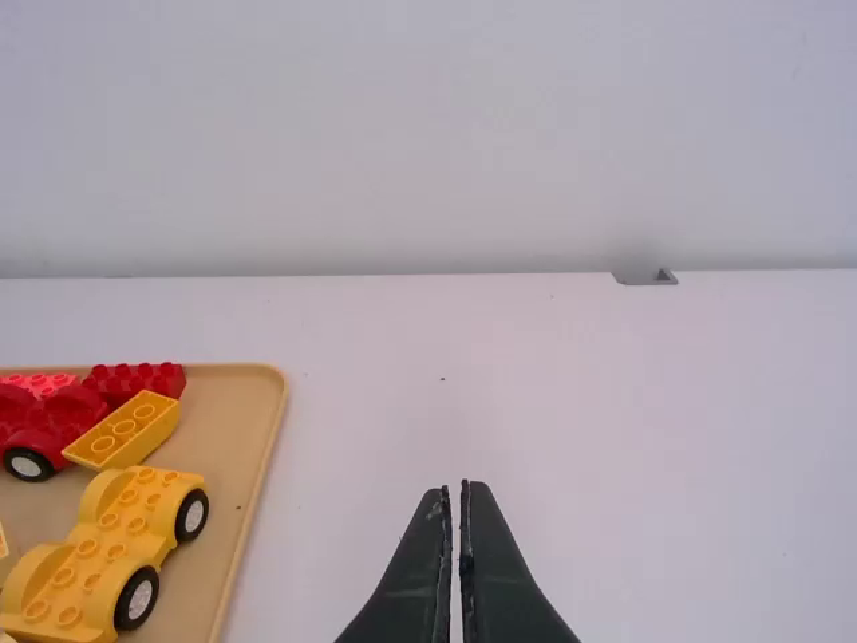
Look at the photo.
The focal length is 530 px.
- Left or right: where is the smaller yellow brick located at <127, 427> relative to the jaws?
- Left.
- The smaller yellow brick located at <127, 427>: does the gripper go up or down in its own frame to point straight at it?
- Down.
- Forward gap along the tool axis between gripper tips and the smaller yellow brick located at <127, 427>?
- 0.200 m.
